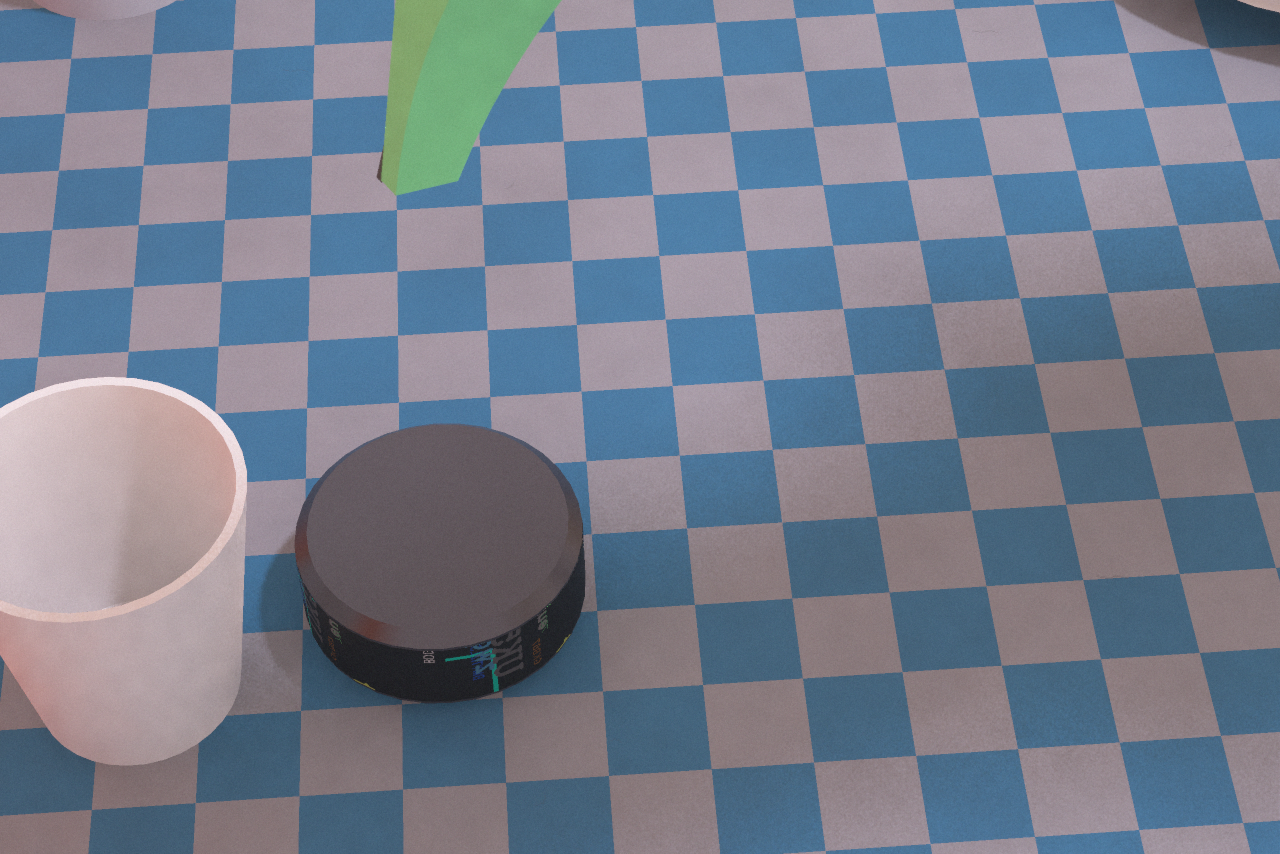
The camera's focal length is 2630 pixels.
[request] Measure the can located at 441,562 to the cup located at 114,538, straight line. No need to be exact.
[reply] Best guess: 10cm.
[request] From where the camera stands, is the cup located at 114,538 or the point at 286,136 closer?
[reply] The cup located at 114,538 is closest.
[request] Of the point at 455,72 and the can located at 441,562, which sits deeper in the scene?
[reply] The more distant is the can located at 441,562.
[request] What's the camera's distance to the point at 552,466? No need to be exact.
[reply] I'd estimate 79cm.
[request] Is the point at 66,591 more in the foreground than the point at 22,147? Return a boolean.
[reply] true
